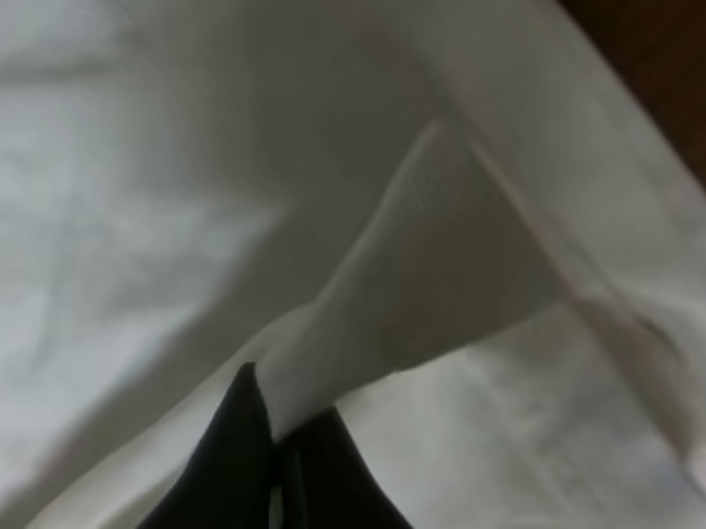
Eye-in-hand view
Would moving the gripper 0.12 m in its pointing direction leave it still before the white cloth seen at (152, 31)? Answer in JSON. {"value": false}
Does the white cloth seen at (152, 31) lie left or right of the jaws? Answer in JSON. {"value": "left"}
